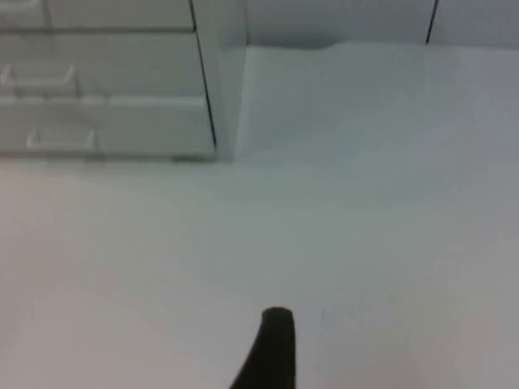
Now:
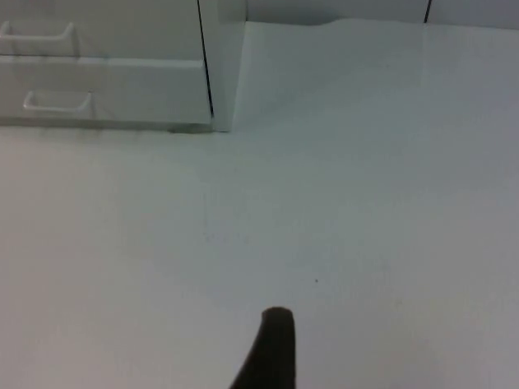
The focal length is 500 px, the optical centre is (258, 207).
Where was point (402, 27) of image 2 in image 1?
[404, 48]
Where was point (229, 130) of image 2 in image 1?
[231, 159]
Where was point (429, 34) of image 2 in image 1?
[431, 54]
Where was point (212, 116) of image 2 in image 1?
[215, 147]
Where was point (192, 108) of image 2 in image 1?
[194, 142]
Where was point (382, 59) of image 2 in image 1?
[384, 82]
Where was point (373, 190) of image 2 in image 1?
[376, 222]
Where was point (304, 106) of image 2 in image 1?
[306, 134]
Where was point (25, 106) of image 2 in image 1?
[29, 143]
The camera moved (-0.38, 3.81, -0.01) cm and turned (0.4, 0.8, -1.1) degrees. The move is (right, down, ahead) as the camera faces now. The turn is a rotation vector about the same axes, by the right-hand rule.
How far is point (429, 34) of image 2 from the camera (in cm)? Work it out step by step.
Match in image 1: (431, 54)
Lens distortion: small
Without the rotation = (431, 54) rotated by (-0.4, -0.8, 1.1) degrees = (426, 62)
Disparity in y = 62 - 34 = 28 px
Pixels from centre = 62 - 207 = -145 px
Depth = (focal length · move down - pixels from centre · move ahead) / disparity = (500 · 3.81 - (-145) · (-0.01)) / 28 = (1905 - 1.45) / 28 = 1903.55 / 28 = 68.0 cm
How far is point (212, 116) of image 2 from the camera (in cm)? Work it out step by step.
Match in image 1: (215, 147)
Lens distortion: small
Without the rotation = (215, 147) rotated by (-0.4, -0.8, 1.1) degrees = (209, 150)
Disparity in y = 150 - 116 = 34 px
Pixels from centre = 150 - 207 = -57 px
Depth = (focal length · move down - pixels from centre · move ahead) / disparity = (500 · 3.81 - (-57) · (-0.01)) / 34 = (1905 - 0.57) / 34 = 1904.43 / 34 = 56.0 cm
